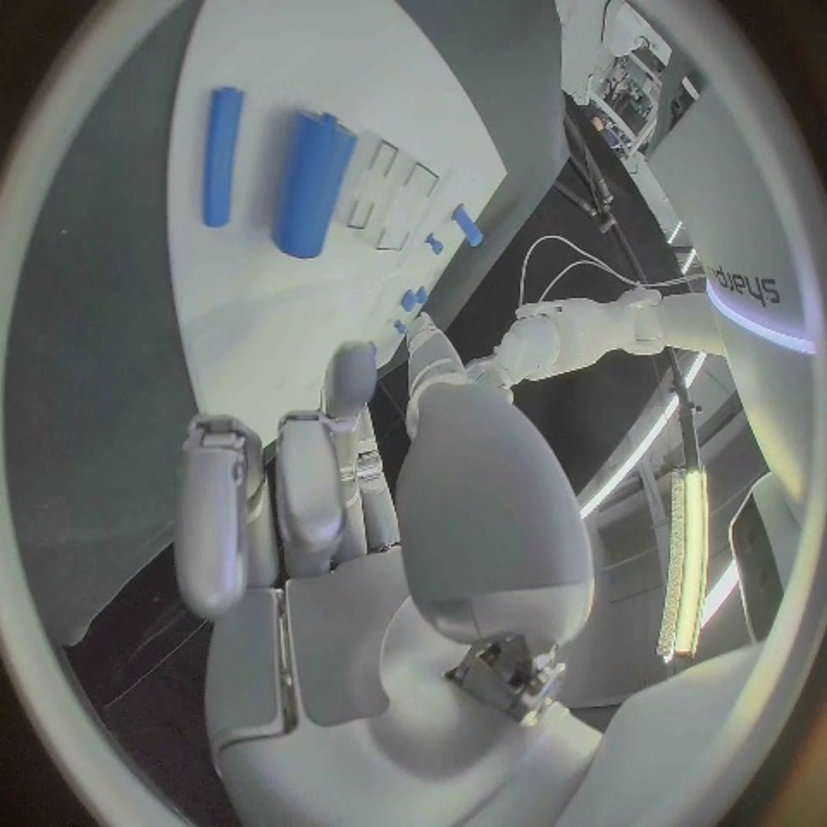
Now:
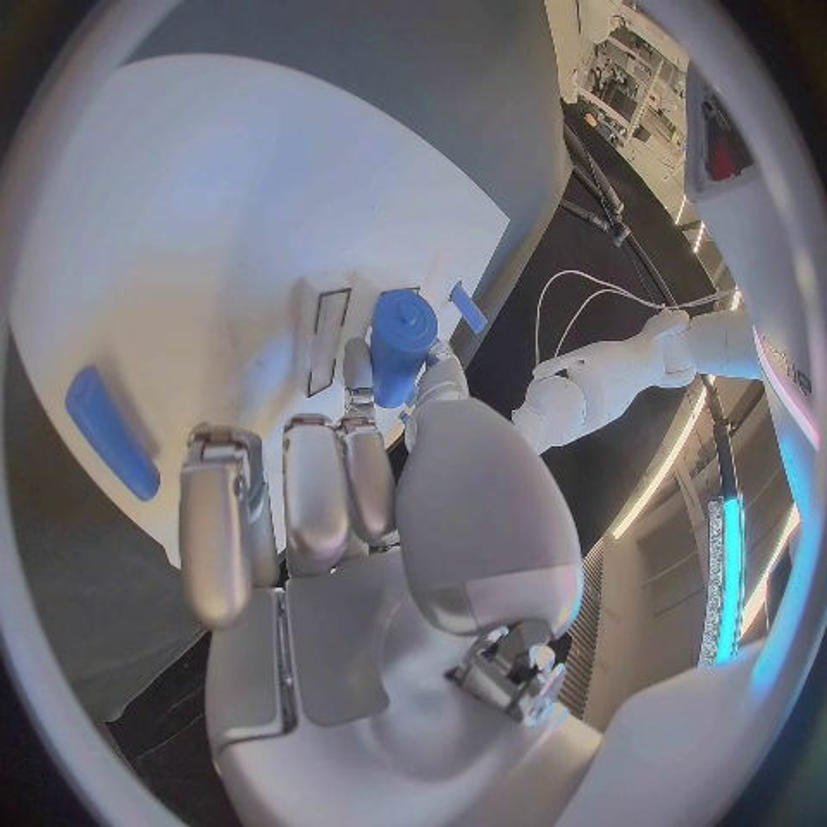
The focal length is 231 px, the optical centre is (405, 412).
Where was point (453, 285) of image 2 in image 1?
[457, 204]
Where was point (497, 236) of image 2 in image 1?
[495, 183]
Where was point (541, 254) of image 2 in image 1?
[533, 226]
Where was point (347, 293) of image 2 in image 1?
[397, 153]
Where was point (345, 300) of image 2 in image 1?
[395, 157]
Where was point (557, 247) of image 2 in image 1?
[548, 222]
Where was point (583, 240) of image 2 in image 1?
[572, 221]
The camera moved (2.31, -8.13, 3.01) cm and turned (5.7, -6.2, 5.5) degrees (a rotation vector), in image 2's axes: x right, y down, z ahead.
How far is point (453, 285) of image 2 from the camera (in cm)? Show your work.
In image 1: (457, 204)
Lens distortion: too large to triangulate
Estimated depth ≈ 22.5 cm
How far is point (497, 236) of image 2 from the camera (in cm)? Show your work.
In image 1: (495, 183)
Lens distortion: too large to triangulate
Estimated depth ≈ 24.1 cm
